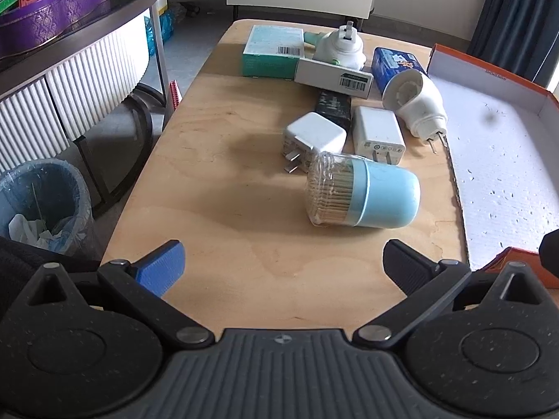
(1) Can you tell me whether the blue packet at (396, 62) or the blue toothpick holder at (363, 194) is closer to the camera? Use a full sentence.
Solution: Depth-wise, of the blue packet at (396, 62) and the blue toothpick holder at (363, 194), the nearer is the blue toothpick holder.
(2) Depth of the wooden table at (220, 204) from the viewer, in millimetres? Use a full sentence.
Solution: From the viewpoint of this photo, the wooden table at (220, 204) is 219 millimetres away.
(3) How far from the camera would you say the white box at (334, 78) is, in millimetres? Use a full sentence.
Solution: Along the camera's viewing axis, the white box at (334, 78) is 287 millimetres out.
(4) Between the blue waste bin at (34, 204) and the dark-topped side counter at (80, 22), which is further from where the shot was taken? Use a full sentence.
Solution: Depth comparison of the dark-topped side counter at (80, 22) and the blue waste bin at (34, 204): the farther is the blue waste bin.
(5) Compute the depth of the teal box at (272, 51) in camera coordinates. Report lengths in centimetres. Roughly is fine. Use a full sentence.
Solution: The z-distance from the camera to the teal box at (272, 51) is 33 centimetres.
